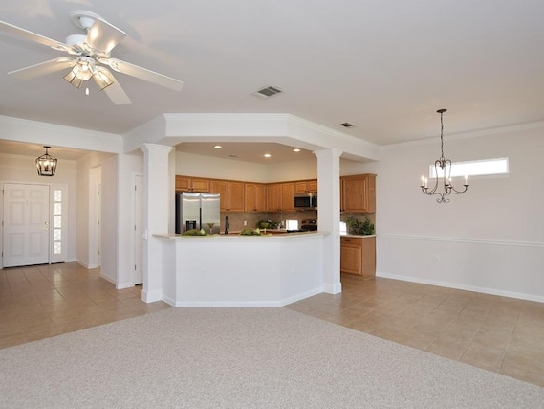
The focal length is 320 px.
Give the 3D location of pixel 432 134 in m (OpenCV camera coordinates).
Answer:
(2.81, -1.22, 5.61)

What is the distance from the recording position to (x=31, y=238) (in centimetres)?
785

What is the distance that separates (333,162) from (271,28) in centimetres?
323

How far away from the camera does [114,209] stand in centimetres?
592

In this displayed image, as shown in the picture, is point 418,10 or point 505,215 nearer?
point 418,10

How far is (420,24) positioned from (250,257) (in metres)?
3.39

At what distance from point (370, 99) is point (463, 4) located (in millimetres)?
1748

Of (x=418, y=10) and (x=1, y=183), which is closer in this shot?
(x=418, y=10)

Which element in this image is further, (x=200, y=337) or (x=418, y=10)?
(x=200, y=337)

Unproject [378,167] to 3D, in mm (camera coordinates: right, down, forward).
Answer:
(2217, -778, 6716)

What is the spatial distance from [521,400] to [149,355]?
10.1ft

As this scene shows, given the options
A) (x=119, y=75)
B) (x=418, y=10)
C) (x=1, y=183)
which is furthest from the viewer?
(x=1, y=183)

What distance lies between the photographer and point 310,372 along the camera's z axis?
2.76 m

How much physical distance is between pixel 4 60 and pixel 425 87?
13.4 ft

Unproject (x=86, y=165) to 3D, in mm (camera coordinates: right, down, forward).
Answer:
(-4358, -921, 7595)

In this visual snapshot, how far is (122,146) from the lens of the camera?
5680 millimetres

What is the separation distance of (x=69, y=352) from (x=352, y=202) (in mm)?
5472

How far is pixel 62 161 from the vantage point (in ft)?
26.9

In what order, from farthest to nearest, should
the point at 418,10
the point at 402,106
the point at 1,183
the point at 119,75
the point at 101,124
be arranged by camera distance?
the point at 1,183 > the point at 101,124 > the point at 402,106 > the point at 119,75 > the point at 418,10

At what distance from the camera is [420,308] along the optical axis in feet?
14.7

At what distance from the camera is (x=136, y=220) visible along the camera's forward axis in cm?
597

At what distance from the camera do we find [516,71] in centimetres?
308

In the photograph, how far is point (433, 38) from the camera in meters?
2.51
